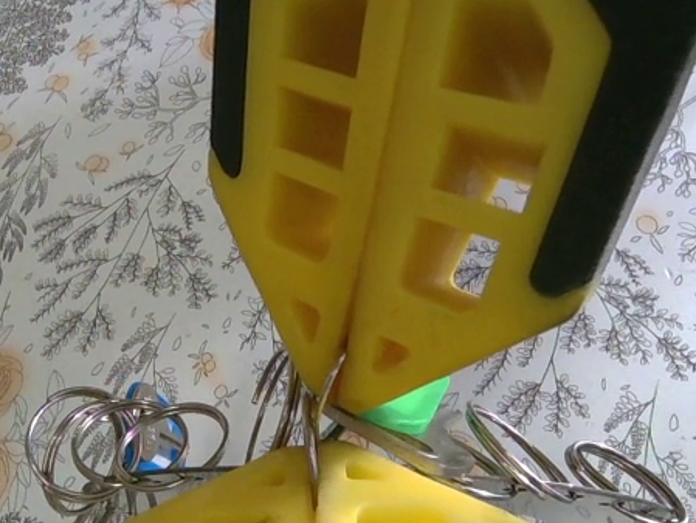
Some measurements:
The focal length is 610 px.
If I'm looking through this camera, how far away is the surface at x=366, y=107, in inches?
2.6 inches.
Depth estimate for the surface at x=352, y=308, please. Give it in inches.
3.1 inches.
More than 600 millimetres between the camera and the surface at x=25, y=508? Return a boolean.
False
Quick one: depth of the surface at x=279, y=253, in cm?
8.0 centimetres.
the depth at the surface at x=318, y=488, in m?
0.076 metres.
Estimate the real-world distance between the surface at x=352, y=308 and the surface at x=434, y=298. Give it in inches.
0.4 inches.
